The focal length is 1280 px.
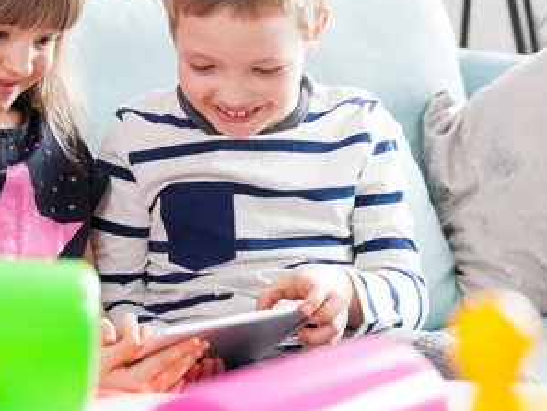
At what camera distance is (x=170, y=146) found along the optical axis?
4.53ft

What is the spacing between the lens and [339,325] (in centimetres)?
122

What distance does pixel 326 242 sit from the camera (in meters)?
1.38

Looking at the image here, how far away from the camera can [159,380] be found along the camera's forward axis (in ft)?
3.40

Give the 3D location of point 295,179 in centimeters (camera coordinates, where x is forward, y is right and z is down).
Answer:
(137, 2, -3)

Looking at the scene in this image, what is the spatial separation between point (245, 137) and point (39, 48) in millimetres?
240

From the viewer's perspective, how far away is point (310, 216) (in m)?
1.38

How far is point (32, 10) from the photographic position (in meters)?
1.27

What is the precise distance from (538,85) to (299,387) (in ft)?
4.59

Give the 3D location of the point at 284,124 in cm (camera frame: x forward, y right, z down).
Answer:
(139, 1, -9)

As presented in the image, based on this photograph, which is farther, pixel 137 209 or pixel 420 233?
pixel 420 233

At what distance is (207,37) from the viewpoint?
4.17ft

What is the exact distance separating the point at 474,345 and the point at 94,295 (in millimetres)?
141

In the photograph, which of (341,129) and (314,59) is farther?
(314,59)

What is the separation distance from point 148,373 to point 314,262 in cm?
37

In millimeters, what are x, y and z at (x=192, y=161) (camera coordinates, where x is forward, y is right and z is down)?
(1374, -87, -48)

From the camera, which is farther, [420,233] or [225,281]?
[420,233]

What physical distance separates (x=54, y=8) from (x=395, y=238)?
440mm

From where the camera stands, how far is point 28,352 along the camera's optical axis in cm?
46

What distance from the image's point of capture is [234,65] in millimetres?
1275

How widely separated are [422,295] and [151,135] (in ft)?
1.12
